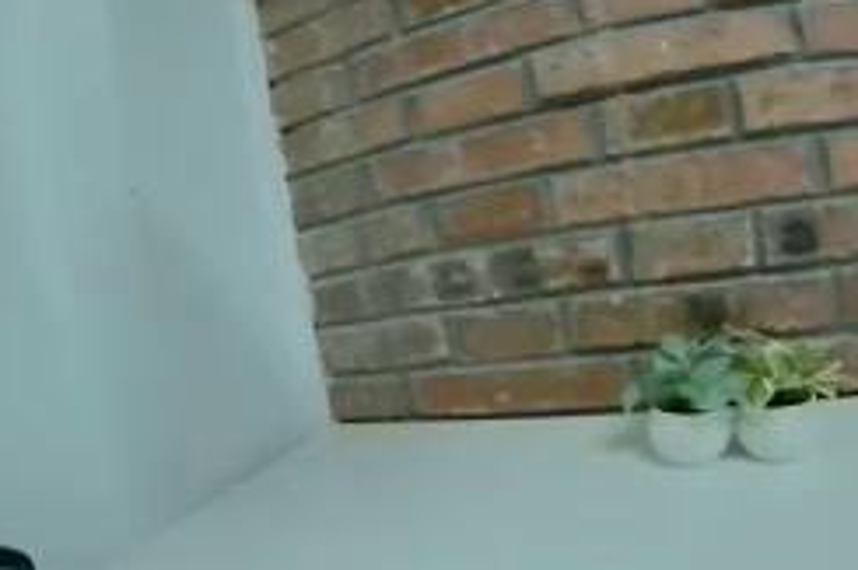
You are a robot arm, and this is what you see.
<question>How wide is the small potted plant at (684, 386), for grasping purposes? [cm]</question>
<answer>7.1 centimetres</answer>
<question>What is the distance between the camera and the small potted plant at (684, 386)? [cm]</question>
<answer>34.6 centimetres</answer>
